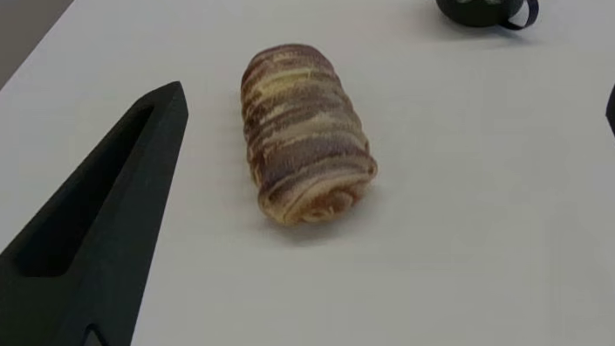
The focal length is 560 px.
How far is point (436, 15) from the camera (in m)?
0.50
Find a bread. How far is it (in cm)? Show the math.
Pixel: (313, 168)
Endpoints: (247, 148), (358, 118)
Size in pixels = sqrt((358 - 247)**2 + (148 - 118)**2) = 115 px
Real size ~ 6.6 cm
Distance = focal length * real size / size in pixels = 560 * 6.6 / 115 = 32.1 cm
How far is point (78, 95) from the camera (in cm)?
43.4
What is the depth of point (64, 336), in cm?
6.7
